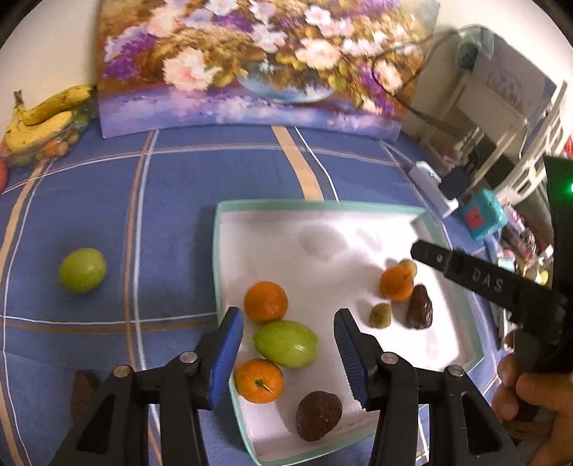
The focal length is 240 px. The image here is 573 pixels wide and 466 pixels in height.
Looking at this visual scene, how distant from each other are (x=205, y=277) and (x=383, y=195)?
10.95 inches

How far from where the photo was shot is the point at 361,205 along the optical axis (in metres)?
0.267

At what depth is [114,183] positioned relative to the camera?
227 millimetres

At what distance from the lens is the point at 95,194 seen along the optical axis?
0.693 ft

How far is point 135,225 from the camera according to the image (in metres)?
0.207

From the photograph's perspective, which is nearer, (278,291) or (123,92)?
(278,291)

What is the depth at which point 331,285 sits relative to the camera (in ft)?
0.736

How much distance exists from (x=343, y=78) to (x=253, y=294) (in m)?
0.381

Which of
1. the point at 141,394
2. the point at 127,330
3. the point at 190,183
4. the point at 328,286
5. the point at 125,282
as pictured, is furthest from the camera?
the point at 190,183

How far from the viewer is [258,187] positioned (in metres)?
0.270

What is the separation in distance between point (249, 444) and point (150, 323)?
12.5 centimetres

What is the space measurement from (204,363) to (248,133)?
340mm

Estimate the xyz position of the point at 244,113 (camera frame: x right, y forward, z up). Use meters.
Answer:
(-0.067, 0.341, 0.196)

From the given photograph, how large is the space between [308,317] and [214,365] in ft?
0.470

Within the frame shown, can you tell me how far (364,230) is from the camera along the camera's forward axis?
11.04 inches

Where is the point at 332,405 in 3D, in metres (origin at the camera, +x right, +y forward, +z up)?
(0.035, 0.136, -0.127)

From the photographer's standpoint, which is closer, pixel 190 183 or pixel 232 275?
pixel 232 275

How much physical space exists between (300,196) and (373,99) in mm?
288

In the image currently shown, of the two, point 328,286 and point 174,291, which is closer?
point 174,291

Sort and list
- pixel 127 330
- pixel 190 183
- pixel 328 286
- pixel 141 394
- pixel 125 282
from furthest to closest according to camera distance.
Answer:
1. pixel 190 183
2. pixel 328 286
3. pixel 125 282
4. pixel 127 330
5. pixel 141 394

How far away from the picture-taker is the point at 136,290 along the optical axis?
0.174 meters

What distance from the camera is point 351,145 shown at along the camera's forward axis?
0.401 meters

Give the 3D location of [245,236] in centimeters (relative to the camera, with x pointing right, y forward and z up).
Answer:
(-4.1, 23.2, -0.3)
